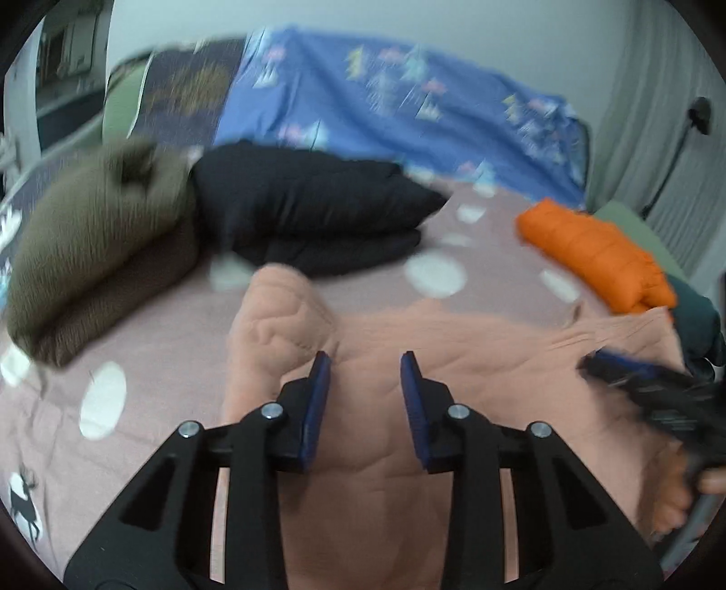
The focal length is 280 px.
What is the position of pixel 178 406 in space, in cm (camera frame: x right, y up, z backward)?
(-12.5, -7.9, -14.8)

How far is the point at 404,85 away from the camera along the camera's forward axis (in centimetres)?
74.2

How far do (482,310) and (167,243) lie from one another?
0.292 m

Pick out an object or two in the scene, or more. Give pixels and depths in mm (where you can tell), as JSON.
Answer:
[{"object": "folded orange jacket", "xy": [595, 259], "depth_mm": 319}, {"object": "olive fleece", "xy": [91, 236]}, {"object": "pink dotted bed cover", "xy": [436, 272], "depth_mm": 264}, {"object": "folded black jacket", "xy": [309, 213], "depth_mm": 217}, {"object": "large salmon-pink quilted garment", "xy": [477, 363], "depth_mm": 144}]

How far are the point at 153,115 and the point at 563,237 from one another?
1290 mm

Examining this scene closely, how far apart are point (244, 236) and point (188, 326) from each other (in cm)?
8.8

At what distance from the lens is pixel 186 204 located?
0.208 metres

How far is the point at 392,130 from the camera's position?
0.782 m

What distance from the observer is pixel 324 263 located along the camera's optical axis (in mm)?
235

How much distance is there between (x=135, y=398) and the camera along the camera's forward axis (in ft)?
0.471

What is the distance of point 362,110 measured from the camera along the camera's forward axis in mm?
759

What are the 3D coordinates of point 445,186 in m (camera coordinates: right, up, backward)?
(0.207, 0.258, -0.639)

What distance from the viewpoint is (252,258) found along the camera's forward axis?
20.8 cm

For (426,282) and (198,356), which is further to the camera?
(426,282)

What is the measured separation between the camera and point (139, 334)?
18.5 centimetres

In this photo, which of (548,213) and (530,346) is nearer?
(530,346)

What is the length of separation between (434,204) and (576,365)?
22.0cm

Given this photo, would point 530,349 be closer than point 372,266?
Yes
